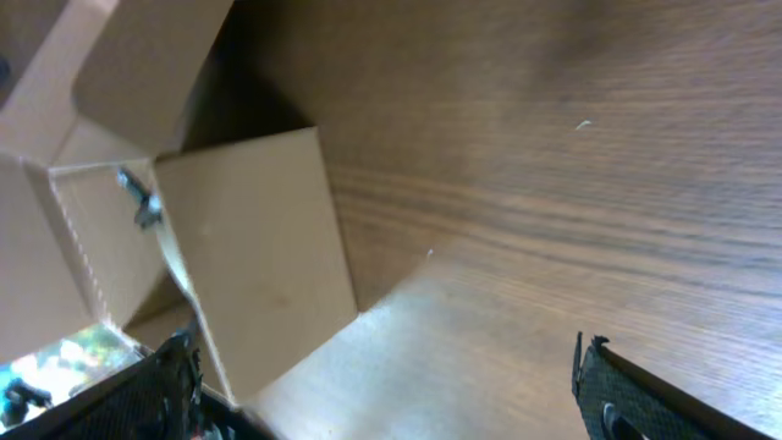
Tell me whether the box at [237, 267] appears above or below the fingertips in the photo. above
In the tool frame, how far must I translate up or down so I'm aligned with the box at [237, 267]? 3.7 cm down
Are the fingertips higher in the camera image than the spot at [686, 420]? yes
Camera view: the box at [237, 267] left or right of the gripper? left
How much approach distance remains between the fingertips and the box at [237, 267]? 10.4 cm
